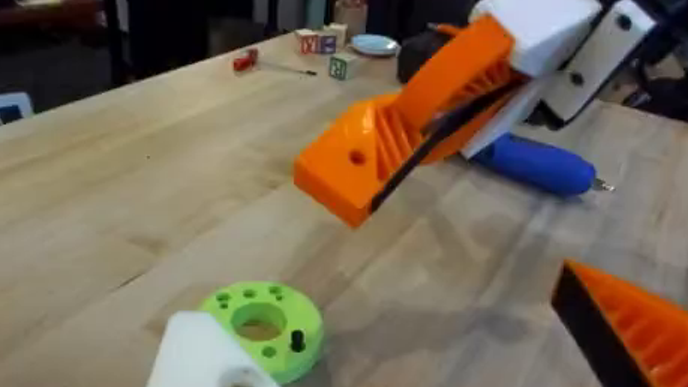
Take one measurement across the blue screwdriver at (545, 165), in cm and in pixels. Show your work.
Physical span ~ 4.5 cm
Endpoints: (538, 187), (553, 146)
Span in pixels = sqrt((553 - 538)**2 + (187 - 146)**2) = 44 px
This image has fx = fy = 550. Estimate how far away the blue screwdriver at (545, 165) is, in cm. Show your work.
Depth = focal length * physical span / span in pixels = 550 * 4.5 / 44 = 56.2 cm
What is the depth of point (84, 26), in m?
3.553
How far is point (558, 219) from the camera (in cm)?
55.6
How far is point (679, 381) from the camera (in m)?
0.121
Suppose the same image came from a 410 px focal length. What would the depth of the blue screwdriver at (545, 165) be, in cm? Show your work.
Depth = focal length * physical span / span in pixels = 410 * 4.5 / 44 = 41.9 cm
